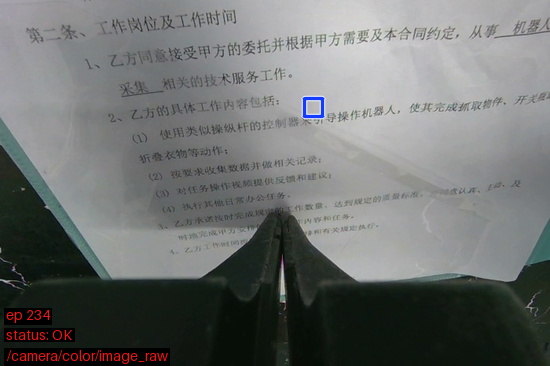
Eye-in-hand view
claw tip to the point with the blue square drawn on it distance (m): 0.06
